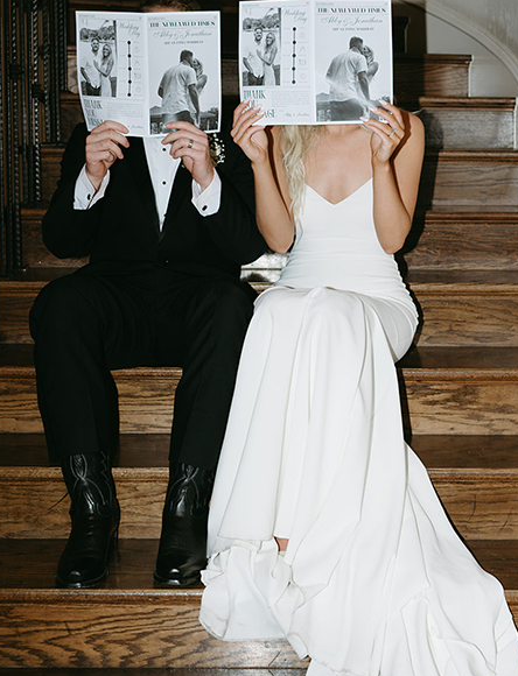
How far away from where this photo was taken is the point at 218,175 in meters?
1.94

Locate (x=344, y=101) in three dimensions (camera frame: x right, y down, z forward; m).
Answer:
(0.17, -0.47, 1.71)

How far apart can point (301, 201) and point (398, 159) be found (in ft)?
0.80

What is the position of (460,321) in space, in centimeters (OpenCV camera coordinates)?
(54, -5, 230)

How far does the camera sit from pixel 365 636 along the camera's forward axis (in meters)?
1.54

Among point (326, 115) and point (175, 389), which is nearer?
point (326, 115)

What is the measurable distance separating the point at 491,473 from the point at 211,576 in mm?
640

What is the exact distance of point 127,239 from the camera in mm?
2055

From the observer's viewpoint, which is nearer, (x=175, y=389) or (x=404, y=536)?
(x=404, y=536)

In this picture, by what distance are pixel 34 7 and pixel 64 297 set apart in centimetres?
129

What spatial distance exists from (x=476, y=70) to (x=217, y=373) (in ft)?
6.37

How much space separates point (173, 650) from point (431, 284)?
1.14 m

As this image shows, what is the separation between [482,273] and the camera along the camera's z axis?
2.45m

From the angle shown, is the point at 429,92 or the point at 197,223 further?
the point at 429,92

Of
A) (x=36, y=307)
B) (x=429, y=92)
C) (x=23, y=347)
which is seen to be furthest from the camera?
(x=429, y=92)

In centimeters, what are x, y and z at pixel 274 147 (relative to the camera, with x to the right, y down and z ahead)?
(4, -46, 208)

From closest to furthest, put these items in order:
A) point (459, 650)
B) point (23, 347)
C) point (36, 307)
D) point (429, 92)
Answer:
point (459, 650), point (36, 307), point (23, 347), point (429, 92)

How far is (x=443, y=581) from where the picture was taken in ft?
5.19

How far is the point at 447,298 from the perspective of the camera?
7.53 ft

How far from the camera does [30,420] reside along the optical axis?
2.11 metres

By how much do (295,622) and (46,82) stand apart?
204cm

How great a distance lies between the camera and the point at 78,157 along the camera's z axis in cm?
206

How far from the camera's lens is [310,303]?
1.66 metres
